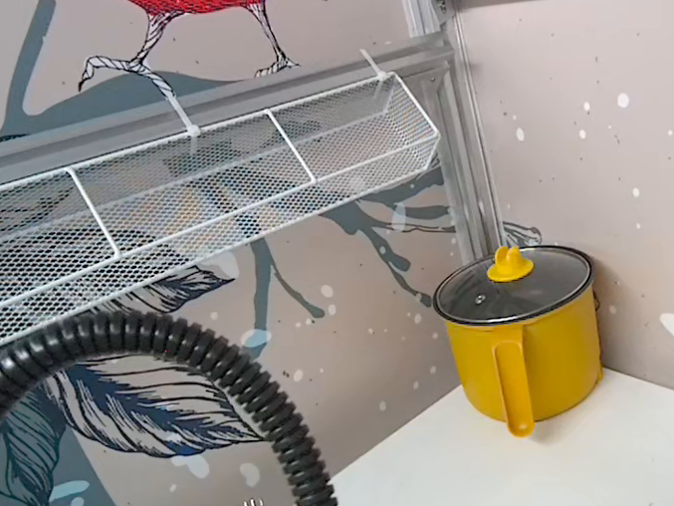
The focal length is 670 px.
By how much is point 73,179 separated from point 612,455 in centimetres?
49.2

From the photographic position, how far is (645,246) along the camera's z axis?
639 millimetres

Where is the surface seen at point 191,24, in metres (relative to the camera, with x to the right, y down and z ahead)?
(-0.115, -0.185, 0.661)

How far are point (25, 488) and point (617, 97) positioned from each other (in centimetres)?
61.0

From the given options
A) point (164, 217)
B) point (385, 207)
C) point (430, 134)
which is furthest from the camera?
point (385, 207)

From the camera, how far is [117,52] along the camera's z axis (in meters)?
0.637

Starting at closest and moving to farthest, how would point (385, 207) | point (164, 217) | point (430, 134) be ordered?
point (164, 217), point (430, 134), point (385, 207)

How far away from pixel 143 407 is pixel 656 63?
21.70 inches

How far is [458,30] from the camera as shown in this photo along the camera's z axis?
29.86 inches

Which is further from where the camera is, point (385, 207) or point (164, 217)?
point (385, 207)

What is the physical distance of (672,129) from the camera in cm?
57.0

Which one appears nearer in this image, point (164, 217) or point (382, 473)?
point (164, 217)

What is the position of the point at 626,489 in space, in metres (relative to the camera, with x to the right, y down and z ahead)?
(0.250, 0.193, 0.532)

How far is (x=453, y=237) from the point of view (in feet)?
2.723

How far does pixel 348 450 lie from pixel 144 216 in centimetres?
34.1

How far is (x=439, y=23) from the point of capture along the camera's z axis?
0.747 metres

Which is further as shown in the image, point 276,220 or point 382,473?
point 382,473

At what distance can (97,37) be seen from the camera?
629 mm

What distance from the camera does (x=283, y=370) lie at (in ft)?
2.424

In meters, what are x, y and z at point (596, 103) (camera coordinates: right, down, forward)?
(0.258, -0.141, 0.634)

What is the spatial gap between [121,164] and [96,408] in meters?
0.205

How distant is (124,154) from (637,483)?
48.7cm

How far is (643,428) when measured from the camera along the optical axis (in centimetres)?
58.9
